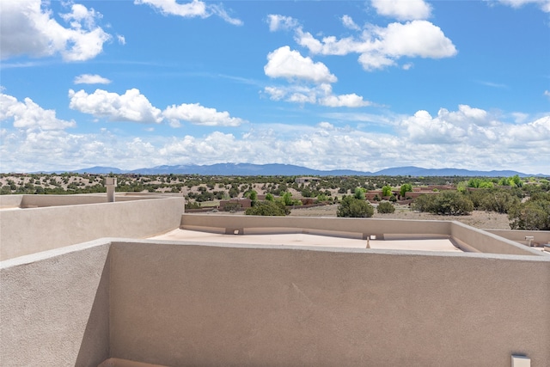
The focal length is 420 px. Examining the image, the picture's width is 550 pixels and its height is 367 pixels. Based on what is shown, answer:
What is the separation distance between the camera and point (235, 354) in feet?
15.7

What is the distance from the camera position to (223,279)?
481 centimetres

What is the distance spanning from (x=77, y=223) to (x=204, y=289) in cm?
556

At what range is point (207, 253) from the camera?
4852mm

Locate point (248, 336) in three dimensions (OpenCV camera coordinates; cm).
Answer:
(-30, 173, 476)

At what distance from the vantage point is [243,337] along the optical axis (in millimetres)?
4770

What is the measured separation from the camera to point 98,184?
68938 mm

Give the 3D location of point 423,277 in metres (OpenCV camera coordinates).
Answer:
(1.59, 1.01, 4.53)

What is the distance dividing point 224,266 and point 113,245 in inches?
54.4

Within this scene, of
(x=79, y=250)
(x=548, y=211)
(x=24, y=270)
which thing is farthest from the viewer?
(x=548, y=211)

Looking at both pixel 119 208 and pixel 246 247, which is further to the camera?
pixel 119 208

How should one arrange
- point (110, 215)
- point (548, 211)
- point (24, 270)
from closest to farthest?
point (24, 270)
point (110, 215)
point (548, 211)

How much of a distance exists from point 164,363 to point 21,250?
15.1 feet

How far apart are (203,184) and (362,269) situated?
2984 inches

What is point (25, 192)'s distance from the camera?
50781mm

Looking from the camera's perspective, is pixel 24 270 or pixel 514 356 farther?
pixel 514 356

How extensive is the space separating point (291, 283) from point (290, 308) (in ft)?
0.93

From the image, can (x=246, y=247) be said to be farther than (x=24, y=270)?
Yes

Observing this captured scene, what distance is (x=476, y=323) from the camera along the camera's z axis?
447cm

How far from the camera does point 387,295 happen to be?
15.0 feet

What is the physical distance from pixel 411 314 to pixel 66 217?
7.32 m

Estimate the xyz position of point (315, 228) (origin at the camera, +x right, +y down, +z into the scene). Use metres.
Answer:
(1.17, 1.28, 12.11)

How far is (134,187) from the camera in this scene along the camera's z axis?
2338 inches
